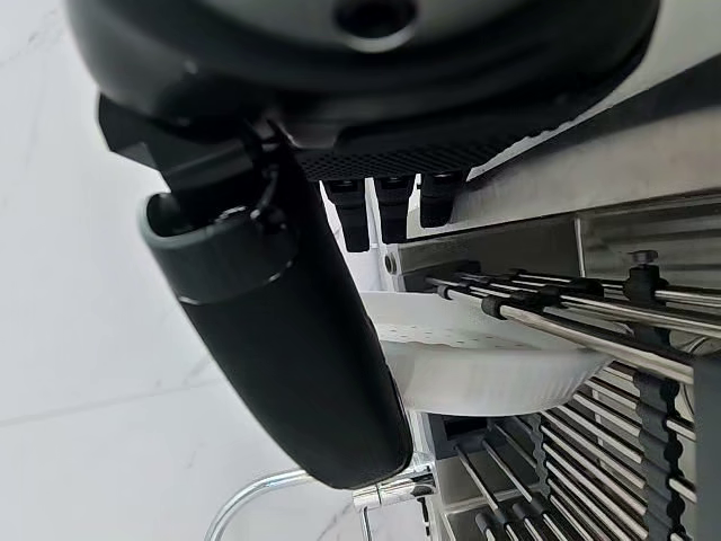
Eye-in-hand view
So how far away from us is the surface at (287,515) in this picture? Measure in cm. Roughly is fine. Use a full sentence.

Relative to the camera, the surface at (287,515) sits at a depth of 51 centimeters.

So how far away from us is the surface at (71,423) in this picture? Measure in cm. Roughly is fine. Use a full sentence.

Relative to the camera, the surface at (71,423) sits at a depth of 48 centimeters.

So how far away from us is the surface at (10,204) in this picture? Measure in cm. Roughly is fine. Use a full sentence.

Relative to the camera, the surface at (10,204) sits at a depth of 45 centimeters.

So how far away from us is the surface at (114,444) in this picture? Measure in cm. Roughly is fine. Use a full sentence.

Relative to the camera, the surface at (114,444) sits at a depth of 49 centimeters.

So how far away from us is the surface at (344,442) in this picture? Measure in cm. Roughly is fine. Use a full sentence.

Relative to the camera, the surface at (344,442) sits at a depth of 8 centimeters.

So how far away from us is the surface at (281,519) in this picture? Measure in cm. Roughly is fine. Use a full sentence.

Relative to the camera, the surface at (281,519) sits at a depth of 51 centimeters.

